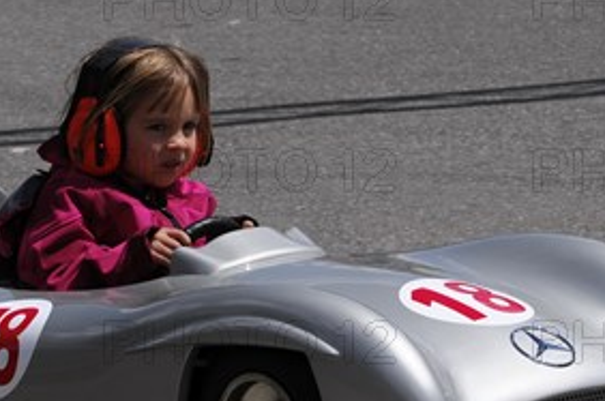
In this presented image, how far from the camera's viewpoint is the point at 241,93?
50.8 feet

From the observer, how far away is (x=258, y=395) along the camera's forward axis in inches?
309

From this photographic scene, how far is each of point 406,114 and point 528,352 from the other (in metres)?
6.85

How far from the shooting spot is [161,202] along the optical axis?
350 inches

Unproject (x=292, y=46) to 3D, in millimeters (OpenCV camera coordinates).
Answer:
(-39, -628, 16751)

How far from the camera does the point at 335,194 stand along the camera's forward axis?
12942 millimetres

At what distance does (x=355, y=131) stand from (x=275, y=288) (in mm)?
6386

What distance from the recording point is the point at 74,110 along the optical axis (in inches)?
346

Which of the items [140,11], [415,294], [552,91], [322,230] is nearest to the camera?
[415,294]

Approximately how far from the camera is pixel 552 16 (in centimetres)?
1722

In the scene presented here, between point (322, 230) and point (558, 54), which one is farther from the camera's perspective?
point (558, 54)

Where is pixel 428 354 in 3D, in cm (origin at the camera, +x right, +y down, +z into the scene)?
(24, 29, 771)

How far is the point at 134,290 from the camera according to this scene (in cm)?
832

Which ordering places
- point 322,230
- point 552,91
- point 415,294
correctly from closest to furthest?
point 415,294, point 322,230, point 552,91

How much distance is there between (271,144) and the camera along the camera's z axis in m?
14.1

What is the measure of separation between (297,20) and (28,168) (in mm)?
4009

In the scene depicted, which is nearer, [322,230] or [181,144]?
[181,144]

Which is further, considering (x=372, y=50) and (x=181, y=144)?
(x=372, y=50)

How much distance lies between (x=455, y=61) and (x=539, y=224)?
3997 mm

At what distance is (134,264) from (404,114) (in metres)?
6.19

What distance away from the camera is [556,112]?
14.6 m

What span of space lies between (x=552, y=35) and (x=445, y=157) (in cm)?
314

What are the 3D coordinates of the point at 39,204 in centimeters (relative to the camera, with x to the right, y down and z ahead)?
(-56, 1, 883)
